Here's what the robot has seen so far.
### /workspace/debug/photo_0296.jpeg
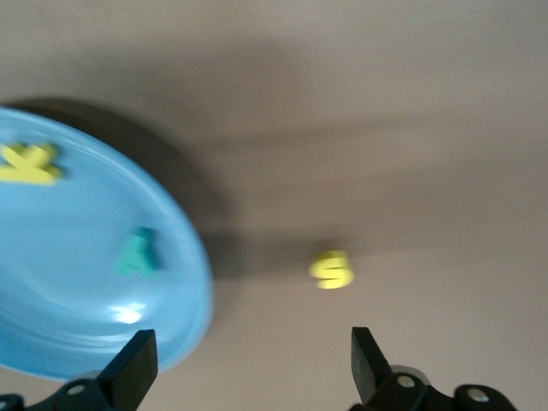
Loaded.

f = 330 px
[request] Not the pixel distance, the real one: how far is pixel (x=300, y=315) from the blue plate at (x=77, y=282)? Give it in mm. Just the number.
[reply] 157
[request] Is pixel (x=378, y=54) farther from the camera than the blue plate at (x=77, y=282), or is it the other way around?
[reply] blue plate at (x=77, y=282)
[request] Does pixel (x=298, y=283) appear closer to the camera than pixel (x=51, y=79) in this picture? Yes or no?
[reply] No.
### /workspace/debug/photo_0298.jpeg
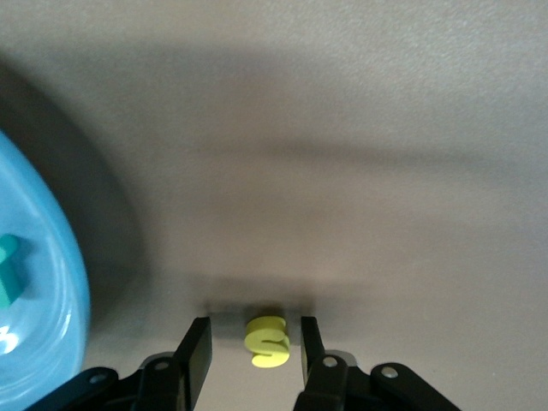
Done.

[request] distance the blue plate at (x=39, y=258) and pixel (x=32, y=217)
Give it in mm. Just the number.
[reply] 20
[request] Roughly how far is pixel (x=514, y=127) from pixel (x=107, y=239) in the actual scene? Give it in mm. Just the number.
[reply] 168
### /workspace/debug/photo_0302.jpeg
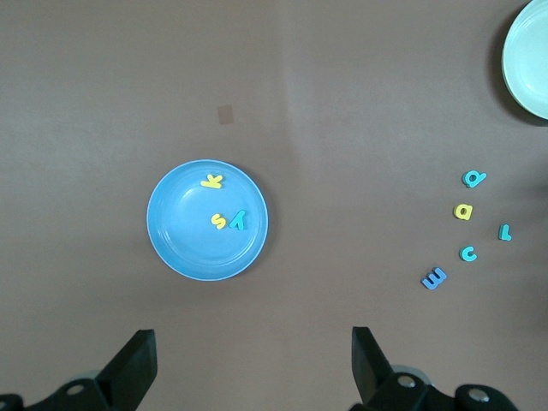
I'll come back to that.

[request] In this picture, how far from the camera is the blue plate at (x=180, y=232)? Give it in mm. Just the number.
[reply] 560
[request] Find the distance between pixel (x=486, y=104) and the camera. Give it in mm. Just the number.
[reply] 526
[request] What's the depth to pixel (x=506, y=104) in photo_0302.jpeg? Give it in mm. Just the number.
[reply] 525
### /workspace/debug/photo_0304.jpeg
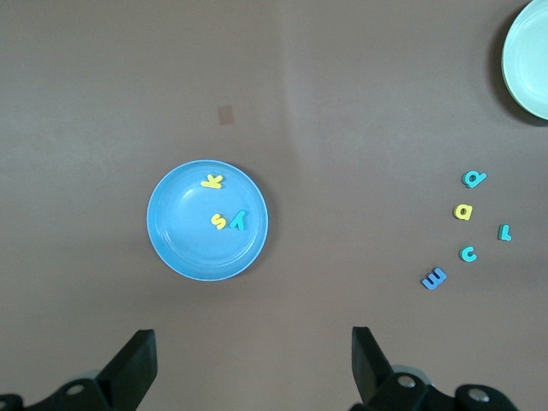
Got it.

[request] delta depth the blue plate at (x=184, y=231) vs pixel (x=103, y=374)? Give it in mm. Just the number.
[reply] 444
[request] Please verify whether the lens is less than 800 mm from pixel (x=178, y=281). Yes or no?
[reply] Yes.
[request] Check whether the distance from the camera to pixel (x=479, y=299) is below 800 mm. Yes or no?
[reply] Yes.
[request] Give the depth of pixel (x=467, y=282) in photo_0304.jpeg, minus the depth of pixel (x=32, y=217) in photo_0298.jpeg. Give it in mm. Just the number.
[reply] 424
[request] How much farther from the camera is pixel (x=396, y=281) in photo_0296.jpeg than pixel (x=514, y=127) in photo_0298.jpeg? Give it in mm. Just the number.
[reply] 100
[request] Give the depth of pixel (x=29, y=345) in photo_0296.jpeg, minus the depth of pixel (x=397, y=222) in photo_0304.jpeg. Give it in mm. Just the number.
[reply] -307
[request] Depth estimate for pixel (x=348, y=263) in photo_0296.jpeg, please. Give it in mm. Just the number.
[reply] 215
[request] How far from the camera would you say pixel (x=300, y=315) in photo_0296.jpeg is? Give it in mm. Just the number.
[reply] 239
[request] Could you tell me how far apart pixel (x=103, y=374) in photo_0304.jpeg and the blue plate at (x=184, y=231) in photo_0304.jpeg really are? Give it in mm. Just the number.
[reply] 455
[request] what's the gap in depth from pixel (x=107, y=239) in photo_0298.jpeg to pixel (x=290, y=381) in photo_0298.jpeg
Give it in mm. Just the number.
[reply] 33
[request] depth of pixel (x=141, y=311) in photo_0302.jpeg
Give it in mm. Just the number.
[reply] 583
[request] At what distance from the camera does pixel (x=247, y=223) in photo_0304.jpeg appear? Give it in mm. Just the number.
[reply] 556
